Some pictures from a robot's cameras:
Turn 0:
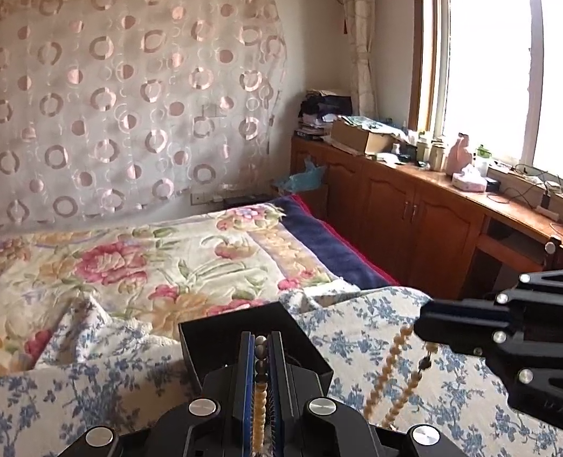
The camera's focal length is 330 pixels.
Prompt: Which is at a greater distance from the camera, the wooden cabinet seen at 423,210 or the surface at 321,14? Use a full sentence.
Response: In this photo, of the wooden cabinet seen at 423,210 and the surface at 321,14, the more distant one is the surface at 321,14.

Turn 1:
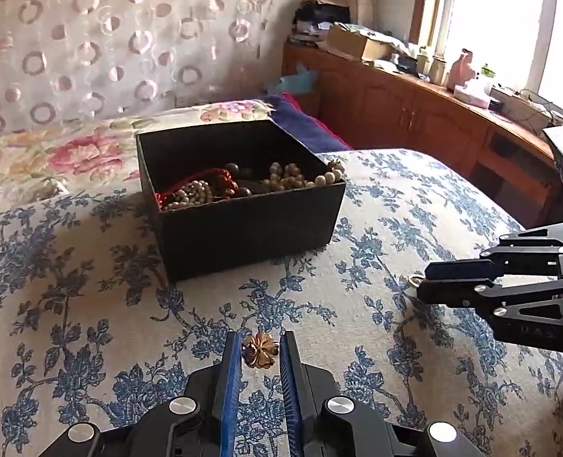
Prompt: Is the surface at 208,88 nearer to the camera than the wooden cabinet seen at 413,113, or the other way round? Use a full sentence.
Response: When the wooden cabinet seen at 413,113 and the surface at 208,88 are compared by distance to the camera, the closer is the wooden cabinet seen at 413,113.

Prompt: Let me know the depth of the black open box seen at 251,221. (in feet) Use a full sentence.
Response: The camera is separated from the black open box seen at 251,221 by 0.7 feet.

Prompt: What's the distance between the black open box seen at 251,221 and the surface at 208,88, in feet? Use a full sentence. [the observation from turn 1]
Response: In the real scene, the black open box seen at 251,221 and the surface at 208,88 are separated by 6.7 feet, point to point.

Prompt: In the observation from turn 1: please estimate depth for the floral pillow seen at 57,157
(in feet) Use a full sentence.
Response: Judging by eye, the floral pillow seen at 57,157 is 3.0 feet from the camera.

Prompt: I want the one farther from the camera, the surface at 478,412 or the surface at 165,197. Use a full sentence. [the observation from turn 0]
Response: Of the two, the surface at 478,412 and the surface at 165,197, the farther is the surface at 165,197.

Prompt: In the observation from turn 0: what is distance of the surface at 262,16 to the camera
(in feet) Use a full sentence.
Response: The camera sees the surface at 262,16 at a depth of 6.2 feet.

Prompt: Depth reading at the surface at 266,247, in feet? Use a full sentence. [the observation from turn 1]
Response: The distance from the camera to the surface at 266,247 is 0.7 feet.

